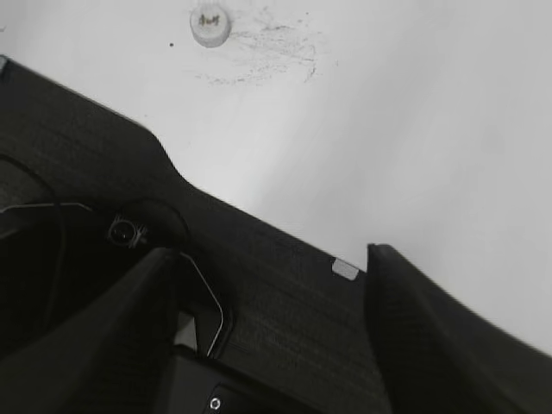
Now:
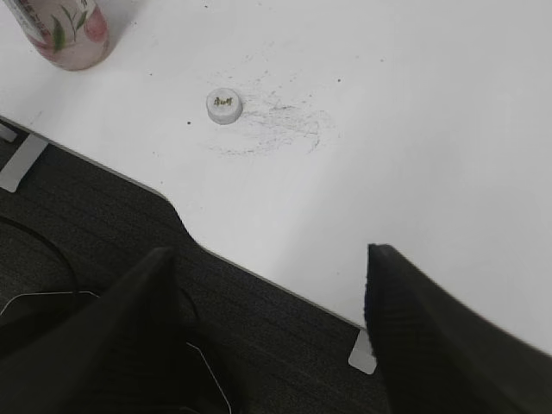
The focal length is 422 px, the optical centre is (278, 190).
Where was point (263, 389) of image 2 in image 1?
[252, 292]
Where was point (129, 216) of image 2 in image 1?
[113, 127]
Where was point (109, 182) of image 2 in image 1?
hidden
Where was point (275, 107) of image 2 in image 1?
[267, 27]
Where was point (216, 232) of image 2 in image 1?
[206, 169]
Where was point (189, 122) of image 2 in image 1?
[171, 44]
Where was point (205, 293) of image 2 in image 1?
[195, 205]
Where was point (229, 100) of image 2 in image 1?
[216, 19]
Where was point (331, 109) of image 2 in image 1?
[330, 32]
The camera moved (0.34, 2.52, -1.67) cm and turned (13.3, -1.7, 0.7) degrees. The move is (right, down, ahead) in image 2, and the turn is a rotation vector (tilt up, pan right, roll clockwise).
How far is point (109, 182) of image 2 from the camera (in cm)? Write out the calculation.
Match in image 1: hidden, so can't triangulate
Depth by eye: about 101.2 cm
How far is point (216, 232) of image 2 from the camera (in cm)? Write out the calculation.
Match in image 1: (206, 169)
Lens distortion: small
With the camera's turn undone = (206, 169) rotated by (-13.3, 1.7, -0.7) degrees = (218, 269)
Shift in y = 269 - 232 = 37 px
Pixels from centre = 269 - 190 = 79 px
Depth = (focal length * move down - pixels from centre * move ahead) / shift = (422 * 2.52 - 79 * (-1.67)) / 37 = (1063.44 - (-131.93)) / 37 = 1195.37 / 37 = 32.3 cm
